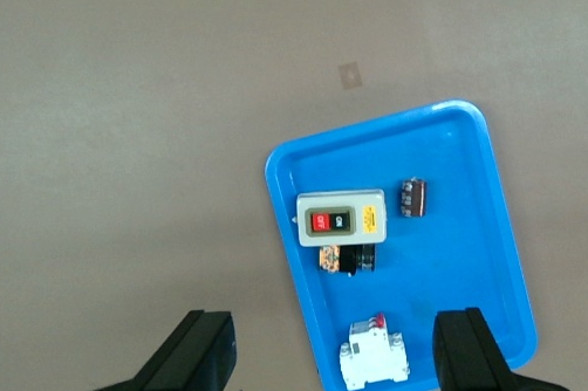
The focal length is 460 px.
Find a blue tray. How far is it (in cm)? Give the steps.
Pixel: (449, 258)
Endpoints: (368, 121), (437, 386)
Size in the image = √((437 − 368)² + (386 − 121)²) = 274 px
Actual size ≈ 32.5 cm
Depth = focal length × actual size ÷ size in the image = 460 × 32.5 ÷ 274 = 54.6 cm
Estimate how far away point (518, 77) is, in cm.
54.6
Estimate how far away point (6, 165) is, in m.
0.561
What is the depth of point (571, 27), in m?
0.541
